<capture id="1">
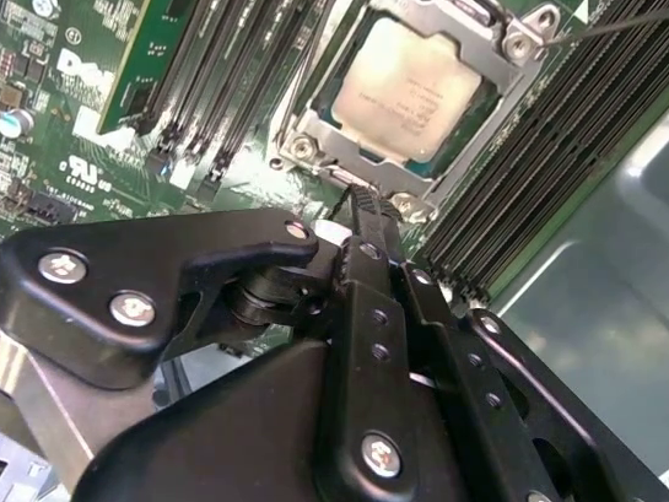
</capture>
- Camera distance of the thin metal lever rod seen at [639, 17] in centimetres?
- approximately 16.3 cm
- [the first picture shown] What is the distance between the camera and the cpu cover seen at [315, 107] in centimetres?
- approximately 17.6 cm
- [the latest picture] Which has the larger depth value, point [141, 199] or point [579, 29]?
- point [141, 199]
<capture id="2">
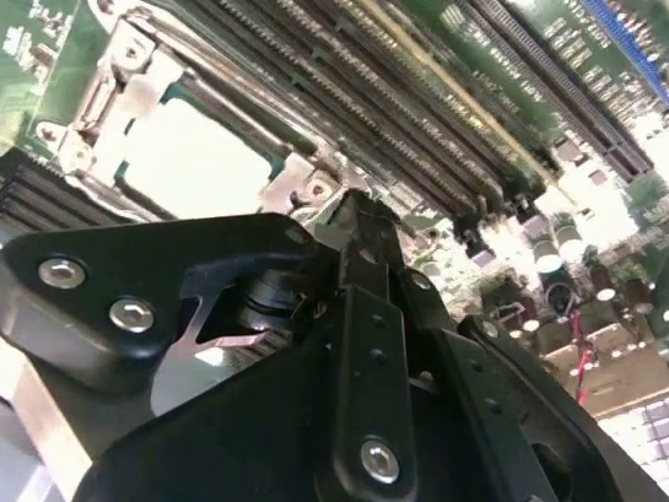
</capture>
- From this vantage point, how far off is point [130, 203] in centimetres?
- approximately 17.9 cm
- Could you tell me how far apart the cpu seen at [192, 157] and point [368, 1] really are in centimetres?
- approximately 7.3 cm
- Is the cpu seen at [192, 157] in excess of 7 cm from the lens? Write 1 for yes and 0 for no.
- 1
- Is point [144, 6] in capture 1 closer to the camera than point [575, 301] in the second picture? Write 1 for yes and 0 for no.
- 1
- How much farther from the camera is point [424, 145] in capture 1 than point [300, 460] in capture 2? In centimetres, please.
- 11.6 cm
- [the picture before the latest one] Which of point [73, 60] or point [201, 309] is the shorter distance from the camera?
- point [201, 309]
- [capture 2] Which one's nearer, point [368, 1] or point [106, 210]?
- point [368, 1]
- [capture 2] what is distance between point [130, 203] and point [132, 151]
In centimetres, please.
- approximately 2.5 cm
